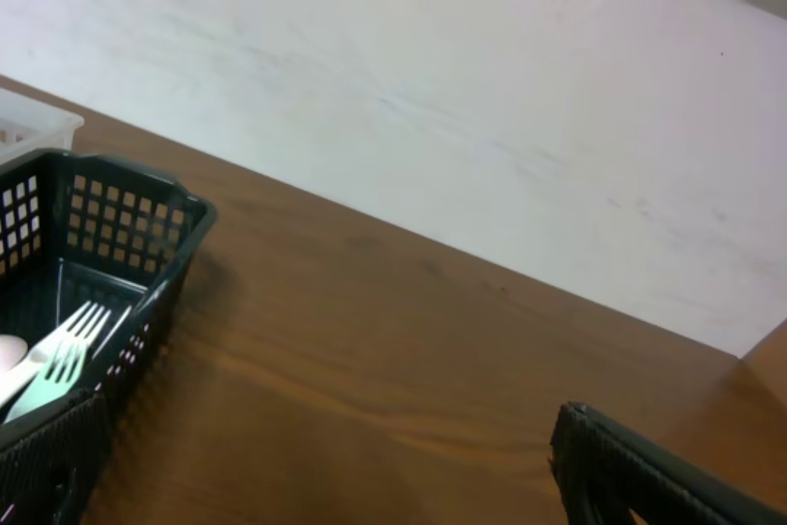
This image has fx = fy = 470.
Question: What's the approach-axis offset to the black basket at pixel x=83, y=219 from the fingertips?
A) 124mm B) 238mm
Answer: B)

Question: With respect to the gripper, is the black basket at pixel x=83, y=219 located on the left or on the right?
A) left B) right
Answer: A)

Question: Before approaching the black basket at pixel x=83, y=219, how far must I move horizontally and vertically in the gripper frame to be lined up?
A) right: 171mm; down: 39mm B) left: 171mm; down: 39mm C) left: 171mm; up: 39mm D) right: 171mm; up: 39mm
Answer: B)

